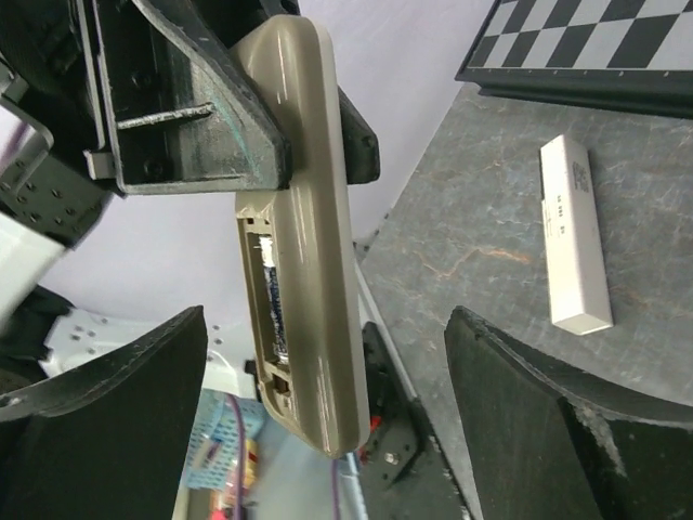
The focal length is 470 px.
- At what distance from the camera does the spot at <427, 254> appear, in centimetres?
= 53.6
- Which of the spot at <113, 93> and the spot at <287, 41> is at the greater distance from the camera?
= spot at <113, 93>
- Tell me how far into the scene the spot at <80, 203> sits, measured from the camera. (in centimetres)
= 27.4
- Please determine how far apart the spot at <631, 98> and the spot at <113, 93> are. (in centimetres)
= 32.4
